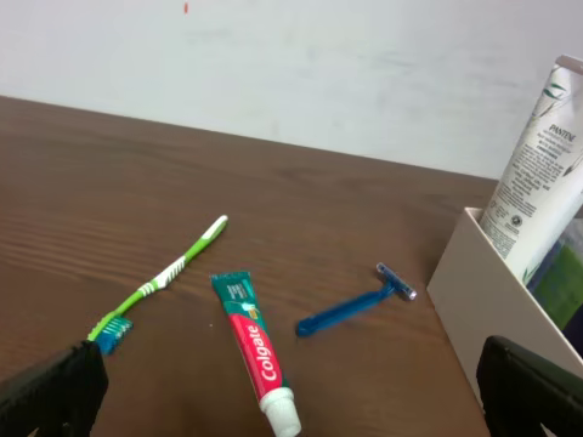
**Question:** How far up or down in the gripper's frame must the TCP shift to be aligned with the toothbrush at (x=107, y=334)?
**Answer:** down by 119mm

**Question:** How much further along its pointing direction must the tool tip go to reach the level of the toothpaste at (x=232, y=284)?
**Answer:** approx. 197mm

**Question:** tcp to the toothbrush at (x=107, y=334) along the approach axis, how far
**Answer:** approx. 138mm

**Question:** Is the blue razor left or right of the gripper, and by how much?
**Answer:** right by 52mm

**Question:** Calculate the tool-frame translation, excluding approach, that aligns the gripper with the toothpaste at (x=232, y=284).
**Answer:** left by 41mm, then down by 118mm

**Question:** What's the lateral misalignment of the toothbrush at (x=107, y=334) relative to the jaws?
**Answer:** left by 121mm

